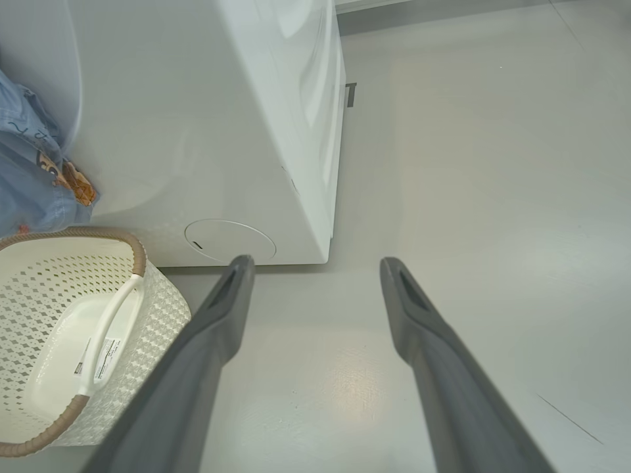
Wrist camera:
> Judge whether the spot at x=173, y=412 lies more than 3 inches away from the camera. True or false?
false
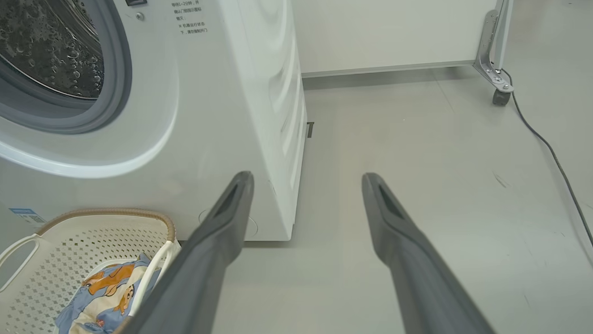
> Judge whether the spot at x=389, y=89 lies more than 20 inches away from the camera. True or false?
true
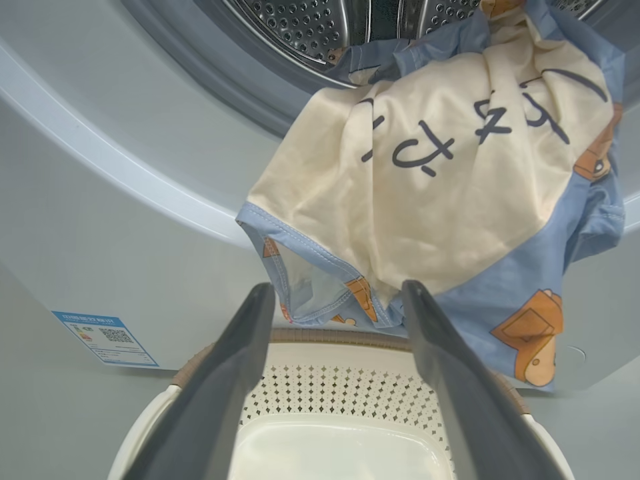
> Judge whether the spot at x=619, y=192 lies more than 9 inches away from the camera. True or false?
false
